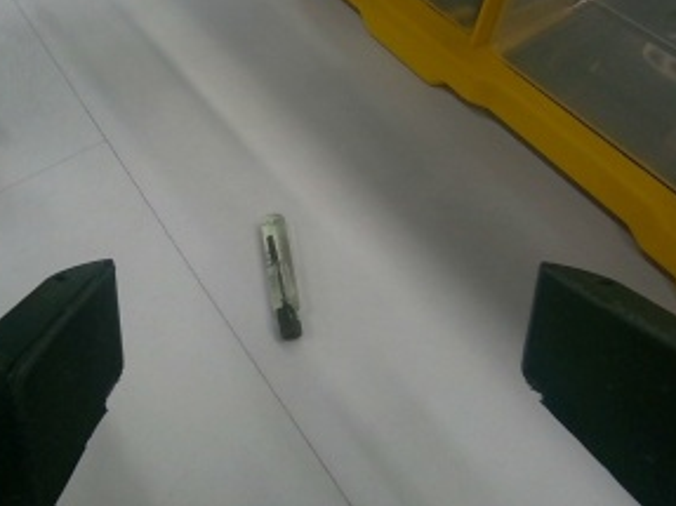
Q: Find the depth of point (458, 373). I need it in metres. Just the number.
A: 0.19
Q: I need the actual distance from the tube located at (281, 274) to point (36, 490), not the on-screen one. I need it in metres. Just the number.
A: 0.14
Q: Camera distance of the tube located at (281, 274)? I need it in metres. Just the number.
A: 0.20
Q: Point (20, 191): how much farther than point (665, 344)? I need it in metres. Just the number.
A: 0.14
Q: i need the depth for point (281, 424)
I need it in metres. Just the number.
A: 0.17
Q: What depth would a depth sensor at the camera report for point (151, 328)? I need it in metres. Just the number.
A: 0.19
